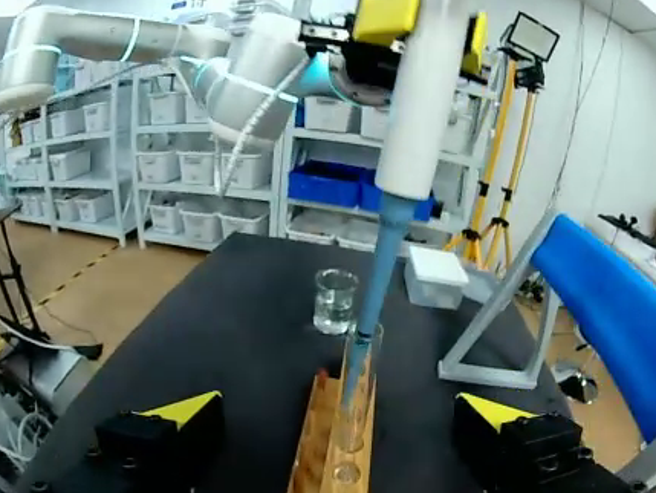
- Which object lies further away from the lens, the surface at (90, 164) or the test tube seen at (358, 362)?
- the surface at (90, 164)
- Depth check: is the surface at (364, 126) in front of the surface at (431, 169) from the camera's point of view?
- no
- Ranking the surface at (439, 388) and the surface at (285, 137) by distance from the camera, which comes out farther?
- the surface at (285, 137)
- Depth estimate for the surface at (575, 378), please.
- ~1.32m
